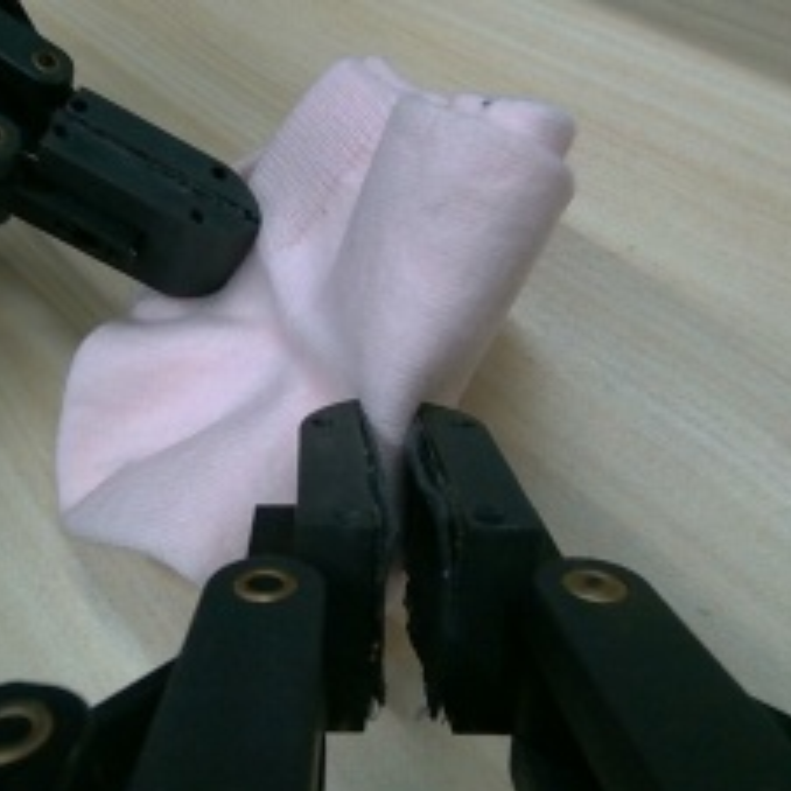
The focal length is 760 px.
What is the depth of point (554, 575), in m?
0.070
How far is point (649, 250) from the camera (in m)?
0.147
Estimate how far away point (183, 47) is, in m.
0.213
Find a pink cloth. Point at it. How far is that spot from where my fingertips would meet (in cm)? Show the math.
Where the fingertips would meet: pixel (381, 463), depth ≈ 11.2 cm
Pink cloth: pixel (411, 183), depth ≈ 9.0 cm
Forward = object depth − fingertip depth = 9.0 − 11.2 = -2.2 cm
Right of the fingertips ≈ 0.2 cm
Down from the fingertips ≈ -3.5 cm
Straight-line distance = √(forward² + right² + down²) = √((-2.2)² + 0.2² + (-3.5)²) = 4.1 cm
